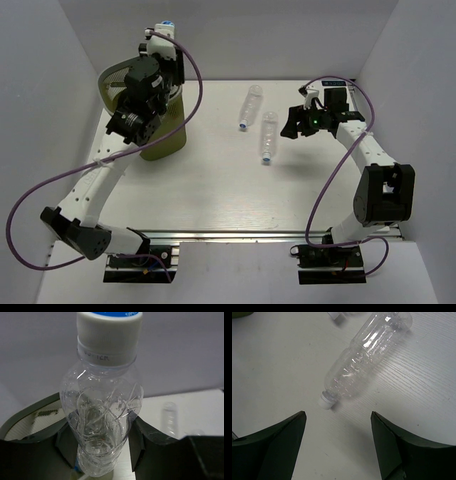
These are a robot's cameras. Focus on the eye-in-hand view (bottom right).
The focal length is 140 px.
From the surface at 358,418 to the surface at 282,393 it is 20.1 cm.
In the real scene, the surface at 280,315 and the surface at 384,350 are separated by 27.4 cm, point to point.
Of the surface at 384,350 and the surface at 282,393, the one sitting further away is the surface at 282,393.
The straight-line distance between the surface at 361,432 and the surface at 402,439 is 21.3 cm.
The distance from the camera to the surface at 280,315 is 35.1 cm.
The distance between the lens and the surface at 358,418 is 28.6 cm.
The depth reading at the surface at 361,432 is 28.4 cm.
